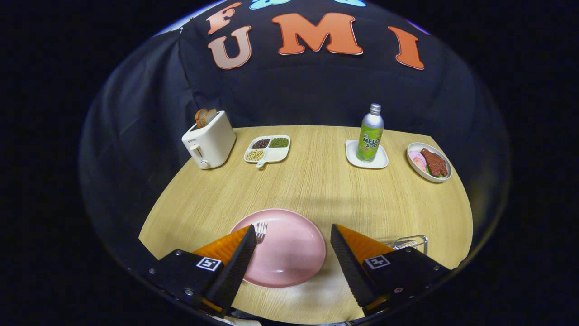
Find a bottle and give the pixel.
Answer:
(370, 134)

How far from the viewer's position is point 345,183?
36.7 cm

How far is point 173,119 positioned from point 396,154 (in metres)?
1.245

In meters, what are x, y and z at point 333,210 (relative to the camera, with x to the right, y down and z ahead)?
(0.090, 0.106, 0.313)

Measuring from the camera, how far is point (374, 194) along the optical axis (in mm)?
325

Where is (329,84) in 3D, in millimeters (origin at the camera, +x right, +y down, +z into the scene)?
(158, -416, 523)

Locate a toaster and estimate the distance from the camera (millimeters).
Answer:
[208,141], 406 millimeters

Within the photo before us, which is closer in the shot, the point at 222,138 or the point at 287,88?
the point at 222,138

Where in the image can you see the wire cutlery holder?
(411, 243)

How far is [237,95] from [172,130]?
551 millimetres

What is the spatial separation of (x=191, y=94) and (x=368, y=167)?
110.4 cm

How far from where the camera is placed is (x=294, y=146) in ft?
1.722

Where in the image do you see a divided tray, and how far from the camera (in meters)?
(267,149), 0.498 meters

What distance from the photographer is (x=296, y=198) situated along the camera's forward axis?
35.4cm

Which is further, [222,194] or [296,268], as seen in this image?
[222,194]

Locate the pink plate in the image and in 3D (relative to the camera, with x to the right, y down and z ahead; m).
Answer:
[290, 253], at (-0.006, 0.186, 0.244)

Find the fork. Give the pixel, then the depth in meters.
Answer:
(260,229), 0.289 meters

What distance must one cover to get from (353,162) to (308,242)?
285 millimetres

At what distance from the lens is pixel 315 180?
391 mm

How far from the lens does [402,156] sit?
1.347ft

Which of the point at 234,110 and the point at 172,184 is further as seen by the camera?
the point at 234,110

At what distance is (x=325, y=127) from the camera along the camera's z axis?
23.92 inches

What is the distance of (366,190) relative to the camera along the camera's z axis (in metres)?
0.339
